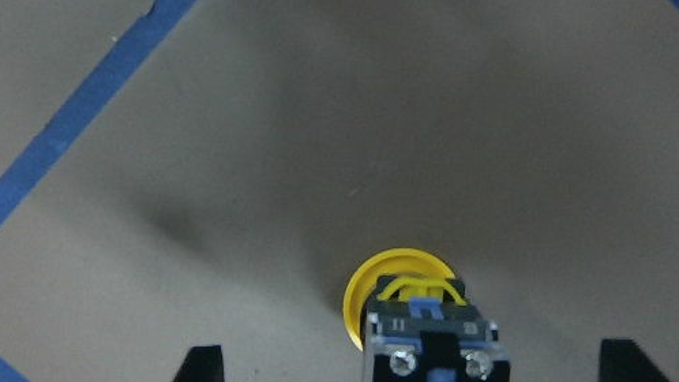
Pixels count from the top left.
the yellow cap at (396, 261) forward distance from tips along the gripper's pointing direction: 44 mm
